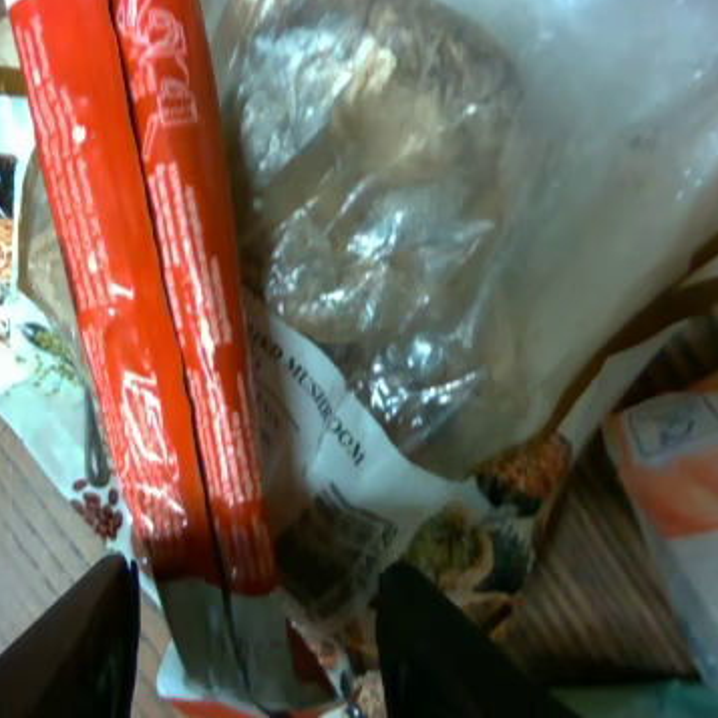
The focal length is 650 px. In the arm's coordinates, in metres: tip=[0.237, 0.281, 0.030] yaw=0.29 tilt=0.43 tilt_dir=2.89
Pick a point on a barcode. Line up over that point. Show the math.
Barcode: pixel (330, 548)
Where the gripper would land: (262, 592)
Gap right in the image ≈ 0.008 m
Gap up in the image ≈ 0.006 m
Image right, in the arm's axes = (cos(yaw), sin(yaw)) = (cos(0.29), sin(0.29)) = (0.958, 0.286)
Image up, in the arm's axes = (-sin(yaw), cos(yaw)) = (-0.286, 0.958)
Move = gap right * image right + gap up * image up = 0.008 * (0.958, 0.286) + 0.006 * (-0.286, 0.958) = (0.006, 0.008) m
Goal = tip + move = (0.237, 0.281) + (0.006, 0.008) = (0.243, 0.289) m
Distance to move = sqrt(0.006^2 + 0.008^2) = 0.010 m
Already lined up (within 0.02 m)? 0.010 < 0.02, so yes
